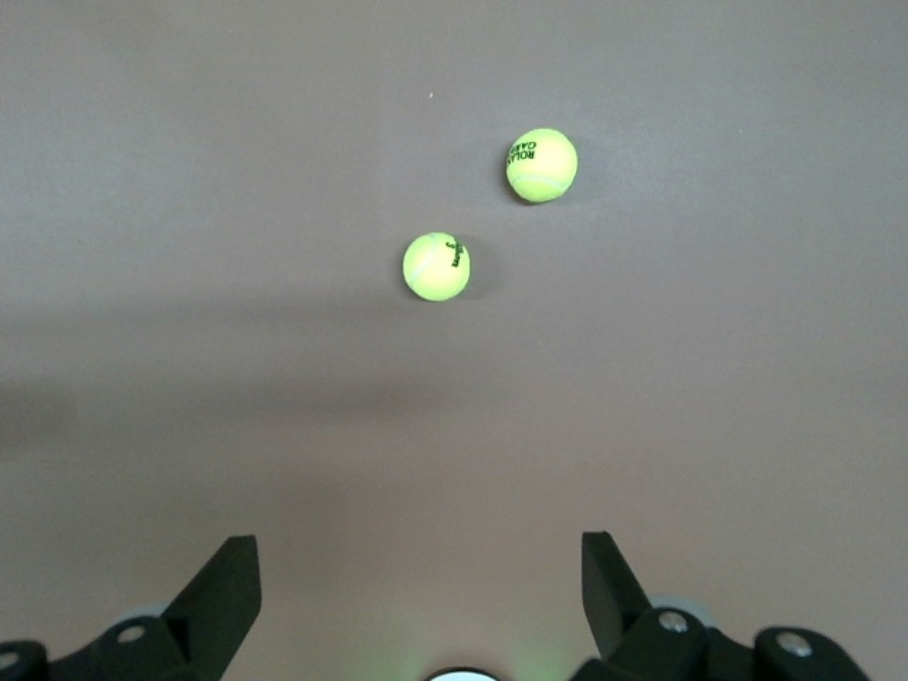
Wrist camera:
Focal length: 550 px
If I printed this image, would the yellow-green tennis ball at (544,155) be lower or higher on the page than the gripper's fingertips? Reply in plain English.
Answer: The yellow-green tennis ball at (544,155) is higher in the image.
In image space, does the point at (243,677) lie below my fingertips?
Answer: Yes.
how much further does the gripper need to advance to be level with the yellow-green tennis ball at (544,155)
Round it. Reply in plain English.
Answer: Counting only the direction the gripper points, the yellow-green tennis ball at (544,155) is ahead of the jaw tips by 36 centimetres.
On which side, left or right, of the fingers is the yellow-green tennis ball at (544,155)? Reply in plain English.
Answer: In the photo, the yellow-green tennis ball at (544,155) is found to the right of the gripper.
